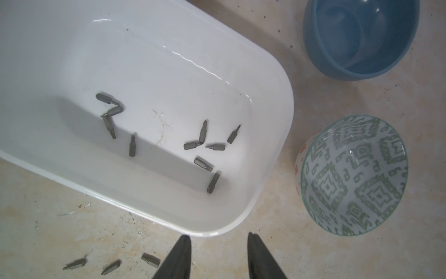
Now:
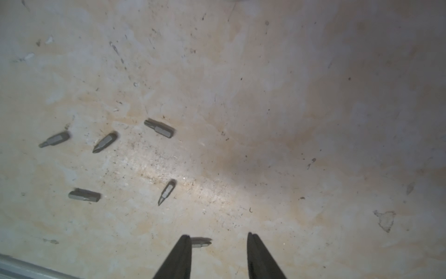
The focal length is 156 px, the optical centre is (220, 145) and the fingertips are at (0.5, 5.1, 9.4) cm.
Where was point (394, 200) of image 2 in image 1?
out of view
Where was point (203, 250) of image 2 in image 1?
out of view
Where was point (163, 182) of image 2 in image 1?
out of view
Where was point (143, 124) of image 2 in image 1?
[140, 257]
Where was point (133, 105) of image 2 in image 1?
[135, 244]
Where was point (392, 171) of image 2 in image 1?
out of view
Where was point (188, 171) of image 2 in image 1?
out of view
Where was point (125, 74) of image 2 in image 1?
[133, 226]
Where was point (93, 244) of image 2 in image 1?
out of view
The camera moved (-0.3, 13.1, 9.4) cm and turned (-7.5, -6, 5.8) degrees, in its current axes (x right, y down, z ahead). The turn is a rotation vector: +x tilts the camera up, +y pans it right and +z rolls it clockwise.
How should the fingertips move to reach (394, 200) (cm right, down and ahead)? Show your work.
In image 1: out of view, so can't triangulate
Depth ≈ 15.3 cm
Right of the camera ≈ 17.1 cm
Down from the camera ≈ 5.0 cm
From the fingertips = (right, down, depth) - fingertips = (17.1, 5.0, 15.3) - (0.5, 5.1, 9.4) = (16.6, -0.1, 5.9) cm
Between the fingers? no
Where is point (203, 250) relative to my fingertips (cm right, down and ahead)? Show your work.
In image 1: out of view, so can't triangulate
Depth ≈ 16.3 cm
Right of the camera ≈ -1.8 cm
Down from the camera ≈ 10.2 cm
From the fingertips = (right, down, depth) - fingertips = (-1.8, 10.2, 16.3) - (0.5, 5.1, 9.4) = (-2.3, 5.1, 6.9) cm
Between the fingers? no
